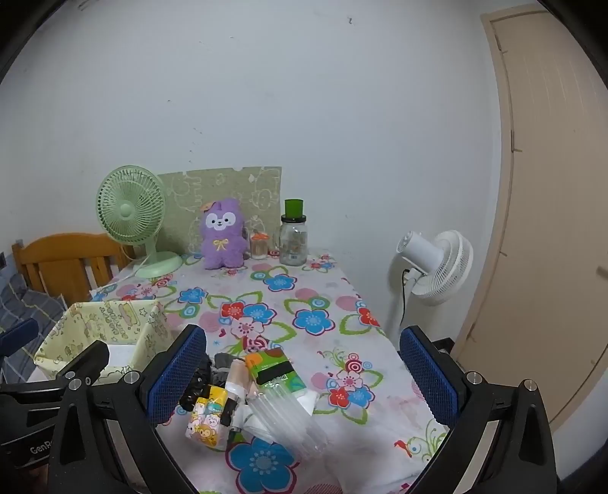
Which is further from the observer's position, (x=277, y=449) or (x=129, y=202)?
(x=129, y=202)

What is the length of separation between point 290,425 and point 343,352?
0.179 m

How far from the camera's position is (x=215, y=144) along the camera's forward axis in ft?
2.126

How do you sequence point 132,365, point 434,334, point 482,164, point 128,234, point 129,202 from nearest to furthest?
point 132,365, point 129,202, point 128,234, point 482,164, point 434,334

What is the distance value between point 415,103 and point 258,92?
0.582m

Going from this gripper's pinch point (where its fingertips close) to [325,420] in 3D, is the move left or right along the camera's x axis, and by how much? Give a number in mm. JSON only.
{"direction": "right", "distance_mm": 29}

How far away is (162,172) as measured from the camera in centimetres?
64.6

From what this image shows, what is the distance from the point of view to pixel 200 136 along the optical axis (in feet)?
2.058

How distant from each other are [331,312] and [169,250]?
2.047 ft

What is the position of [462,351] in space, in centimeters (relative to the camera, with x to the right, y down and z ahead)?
(97.6, 55.7, 110.5)

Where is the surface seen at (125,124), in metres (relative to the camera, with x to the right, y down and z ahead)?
(-0.618, -0.478, 0.538)

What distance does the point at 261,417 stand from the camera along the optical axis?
0.211m

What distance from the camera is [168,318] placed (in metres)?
0.422

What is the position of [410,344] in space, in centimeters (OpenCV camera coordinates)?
(5.0, 3.9, 9.5)

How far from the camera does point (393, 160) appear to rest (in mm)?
758

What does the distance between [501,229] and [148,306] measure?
1.373 m

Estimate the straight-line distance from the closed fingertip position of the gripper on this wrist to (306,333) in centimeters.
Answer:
30.0

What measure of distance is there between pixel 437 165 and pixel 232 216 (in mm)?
811

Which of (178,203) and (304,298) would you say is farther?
(178,203)

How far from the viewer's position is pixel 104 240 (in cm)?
63.8

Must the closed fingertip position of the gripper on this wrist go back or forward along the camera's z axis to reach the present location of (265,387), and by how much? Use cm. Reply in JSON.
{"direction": "forward", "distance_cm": 10.0}

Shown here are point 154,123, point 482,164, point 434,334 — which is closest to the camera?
point 154,123

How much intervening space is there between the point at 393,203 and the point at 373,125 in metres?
0.303

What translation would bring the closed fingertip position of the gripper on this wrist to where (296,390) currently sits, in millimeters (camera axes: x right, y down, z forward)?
(-8, 118, 118)

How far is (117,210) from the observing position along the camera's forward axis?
450 millimetres

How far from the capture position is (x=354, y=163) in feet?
2.444

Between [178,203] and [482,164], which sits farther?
[482,164]
